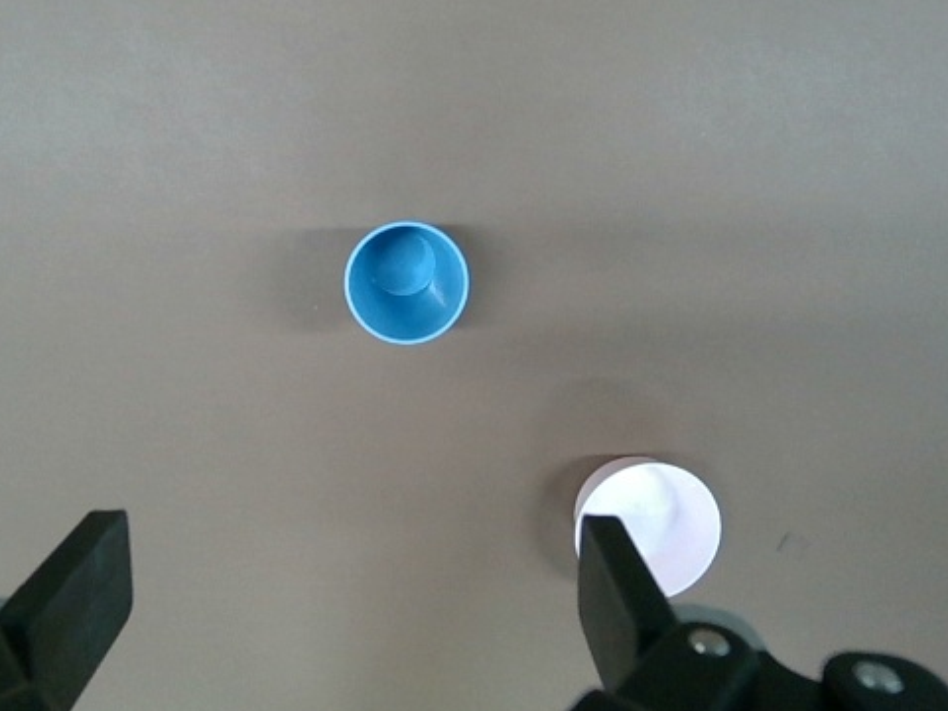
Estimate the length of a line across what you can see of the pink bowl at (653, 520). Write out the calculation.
Actual size ≈ 11.9 cm
Edges: (582, 487), (717, 552)
Size in the image = √((717 - 582)² + (552 - 487)²) = 150 px
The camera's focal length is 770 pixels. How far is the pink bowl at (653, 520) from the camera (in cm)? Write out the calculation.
Depth = focal length × actual size / size in the image = 770 × 11.9 / 150 = 61.1 cm
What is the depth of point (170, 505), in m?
0.641
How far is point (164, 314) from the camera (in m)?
0.617
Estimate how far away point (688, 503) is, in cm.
62.5
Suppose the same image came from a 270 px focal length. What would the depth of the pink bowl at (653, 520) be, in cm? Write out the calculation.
Depth = focal length × actual size / size in the image = 270 × 11.9 / 150 = 21.4 cm
